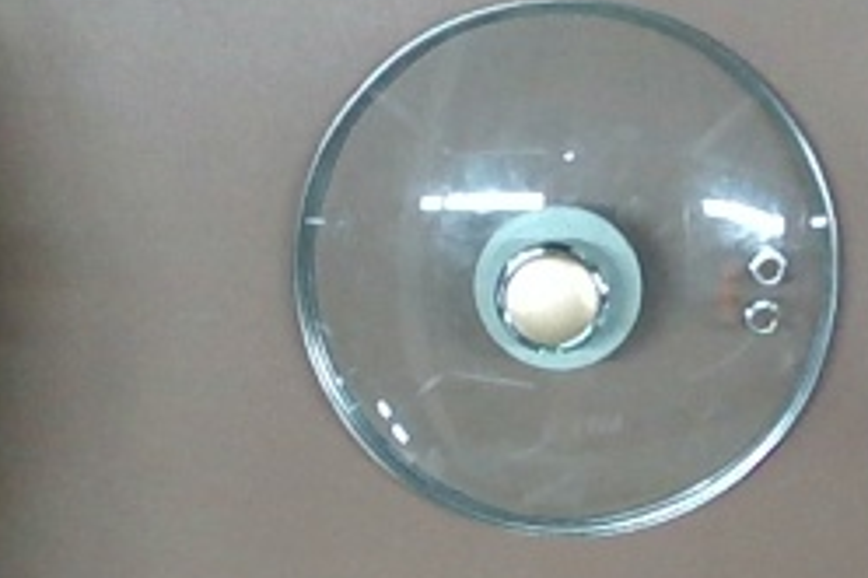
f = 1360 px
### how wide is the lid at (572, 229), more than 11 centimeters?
yes

